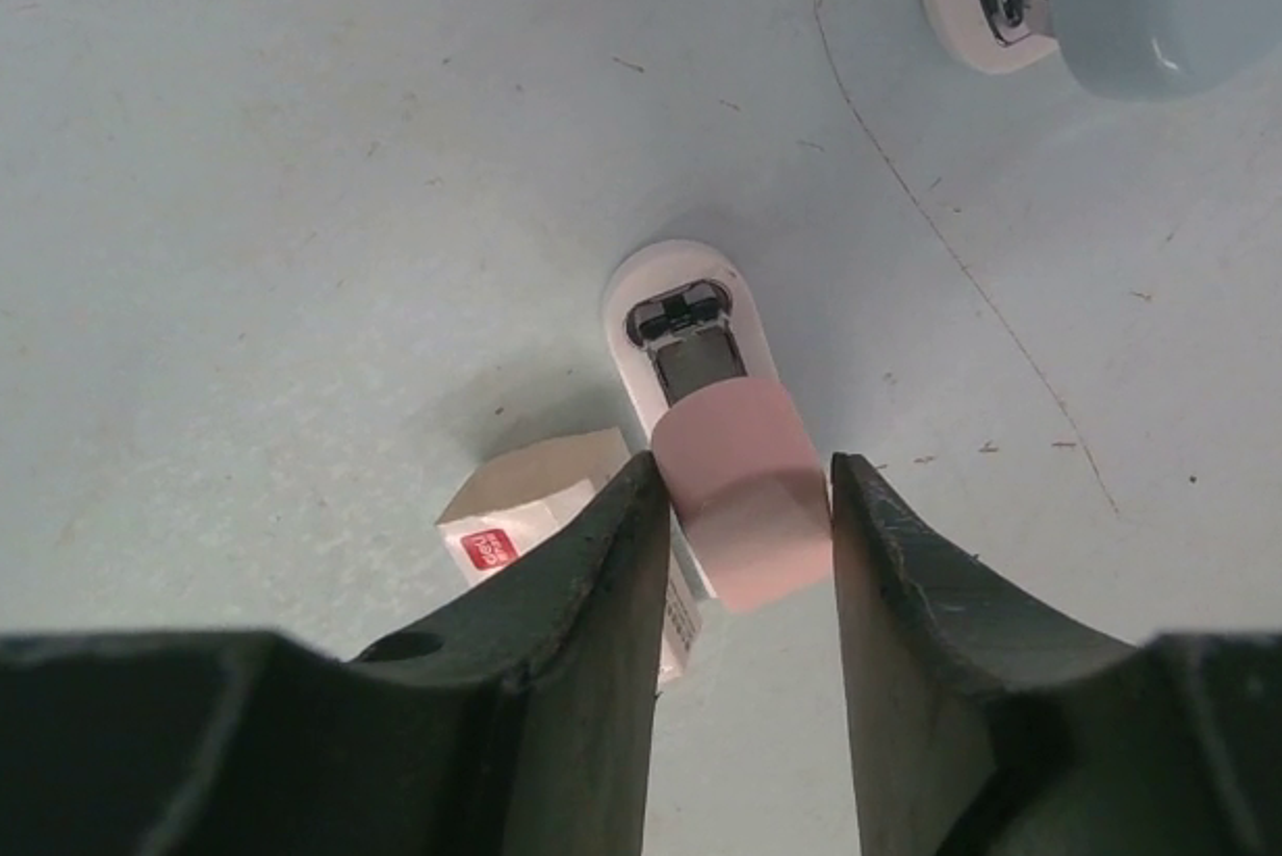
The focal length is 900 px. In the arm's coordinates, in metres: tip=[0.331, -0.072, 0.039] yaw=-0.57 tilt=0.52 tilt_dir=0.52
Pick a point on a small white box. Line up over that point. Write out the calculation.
Small white box: at (529, 490)
Going straight down, the gripper lands at: (748, 476)
Error right in the picture ≈ -0.036 m
Error up in the picture ≈ -0.007 m
Picture right, in the arm's axes = (cos(yaw), sin(yaw)) = (cos(-0.57), sin(-0.57)) = (0.842, -0.540)
Picture up, in the arm's axes = (-sin(yaw), cos(yaw)) = (0.540, 0.842)
Move = error right · picture right + error up · picture up = -0.036 · (0.842, -0.540) + (-0.007) · (0.540, 0.842) = (-0.034, 0.014) m
New position = tip + move = (0.331, -0.072) + (-0.034, 0.014) = (0.297, -0.058) m
Length of the move = √((-0.034)² + 0.014²) = 0.037 m
Lined up already (within 0.02 m)? 0.037 ≥ 0.02, so no
